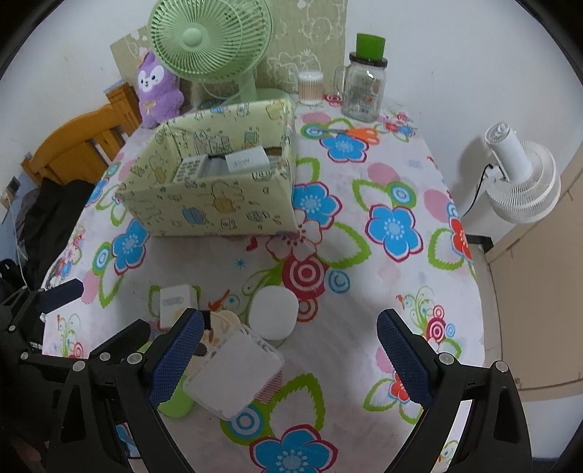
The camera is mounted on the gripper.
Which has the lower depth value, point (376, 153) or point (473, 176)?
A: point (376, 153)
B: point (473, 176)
A

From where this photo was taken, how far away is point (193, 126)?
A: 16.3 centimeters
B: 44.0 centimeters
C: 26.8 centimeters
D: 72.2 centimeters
C

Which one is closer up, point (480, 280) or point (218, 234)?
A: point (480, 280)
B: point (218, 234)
B

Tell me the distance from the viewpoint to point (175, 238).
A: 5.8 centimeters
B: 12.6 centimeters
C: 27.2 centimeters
C

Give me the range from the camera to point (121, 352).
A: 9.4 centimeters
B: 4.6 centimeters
A

